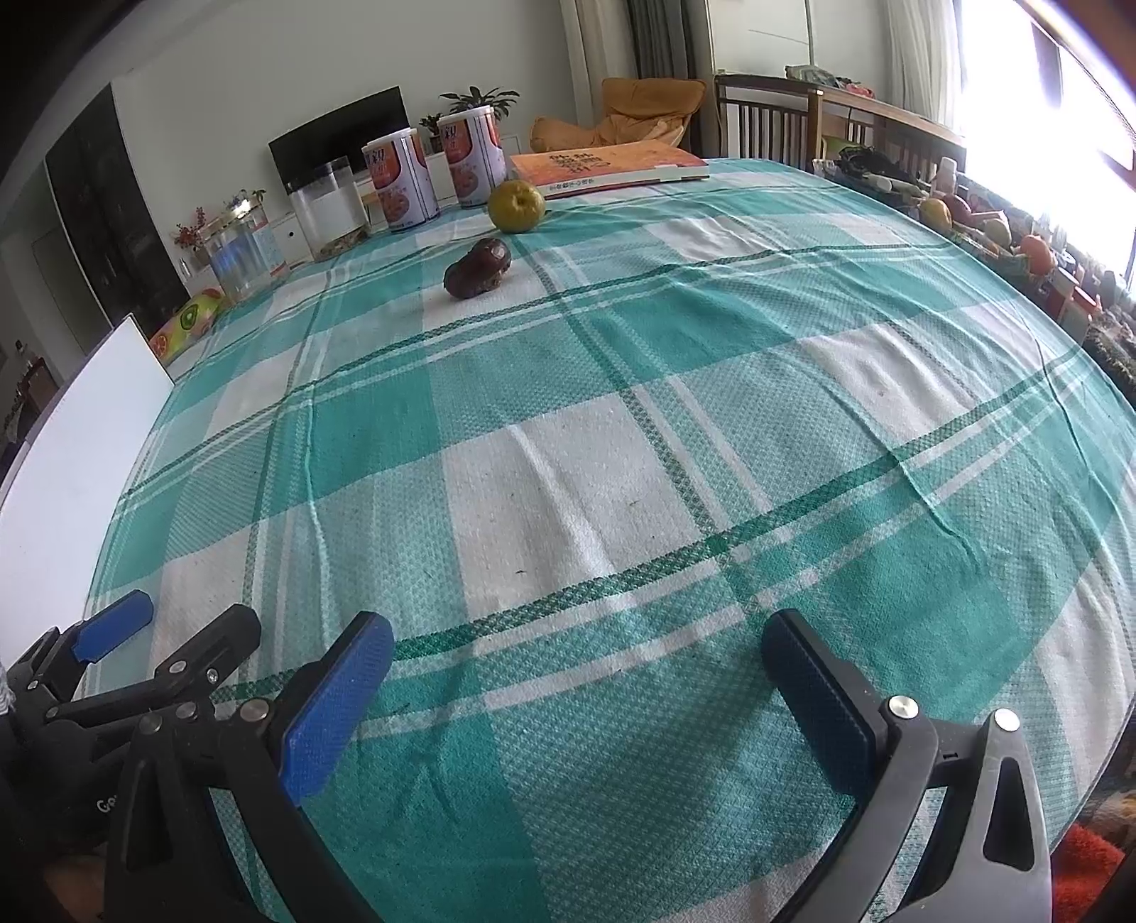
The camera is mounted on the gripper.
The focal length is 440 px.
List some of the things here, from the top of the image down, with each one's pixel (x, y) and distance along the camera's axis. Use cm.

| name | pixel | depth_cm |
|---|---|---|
| red white can | [476, 158] | 36.5 |
| red white can | [395, 161] | 33.6 |
| orange book | [560, 173] | 37.5 |
| yellow green fruit | [515, 206] | 29.8 |
| clear glass jar | [331, 215] | 37.0 |
| white box | [292, 243] | 194.4 |
| dark red date | [481, 270] | 23.1 |

